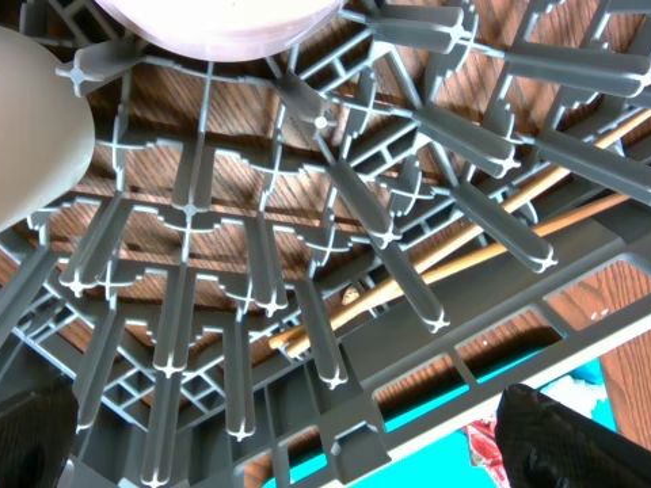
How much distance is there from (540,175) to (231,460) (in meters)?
0.245

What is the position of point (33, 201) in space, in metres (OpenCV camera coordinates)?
(-0.105, -0.015, 0.150)

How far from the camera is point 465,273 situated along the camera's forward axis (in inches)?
10.83

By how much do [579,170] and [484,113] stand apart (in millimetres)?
55

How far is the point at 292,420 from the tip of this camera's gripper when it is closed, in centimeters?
18.8

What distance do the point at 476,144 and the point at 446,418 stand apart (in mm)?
130

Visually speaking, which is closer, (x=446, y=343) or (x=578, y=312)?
(x=446, y=343)

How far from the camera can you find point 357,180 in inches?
8.07

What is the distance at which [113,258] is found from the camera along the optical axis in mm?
223

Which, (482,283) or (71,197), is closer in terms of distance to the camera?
(71,197)

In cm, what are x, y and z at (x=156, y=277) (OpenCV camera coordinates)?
(-10.3, 2.0, 26.1)

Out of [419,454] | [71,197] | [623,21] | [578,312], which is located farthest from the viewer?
[419,454]

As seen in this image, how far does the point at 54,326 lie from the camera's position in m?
0.242

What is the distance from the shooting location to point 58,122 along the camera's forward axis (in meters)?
0.154

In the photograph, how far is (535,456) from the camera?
0.280 ft

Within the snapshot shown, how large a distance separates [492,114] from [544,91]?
0.045 meters

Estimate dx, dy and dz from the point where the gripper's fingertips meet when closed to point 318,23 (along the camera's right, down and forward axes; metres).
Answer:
(0.006, -0.112, 0.061)

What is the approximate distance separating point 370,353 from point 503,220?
108 millimetres

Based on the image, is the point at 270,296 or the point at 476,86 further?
the point at 476,86

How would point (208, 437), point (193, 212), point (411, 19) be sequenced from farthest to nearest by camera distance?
point (208, 437)
point (411, 19)
point (193, 212)

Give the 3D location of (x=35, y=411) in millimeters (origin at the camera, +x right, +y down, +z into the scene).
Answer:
(-53, 31, 76)

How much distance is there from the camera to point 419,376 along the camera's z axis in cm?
35.0

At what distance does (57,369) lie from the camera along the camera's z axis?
26.1 cm

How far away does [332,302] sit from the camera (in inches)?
11.48

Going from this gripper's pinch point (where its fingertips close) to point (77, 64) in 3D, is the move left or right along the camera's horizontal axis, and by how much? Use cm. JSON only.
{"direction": "left", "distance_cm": 6.2}

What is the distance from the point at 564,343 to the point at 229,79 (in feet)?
0.646

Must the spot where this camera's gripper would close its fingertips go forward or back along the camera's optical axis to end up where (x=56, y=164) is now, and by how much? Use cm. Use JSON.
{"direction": "forward", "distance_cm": 6.1}
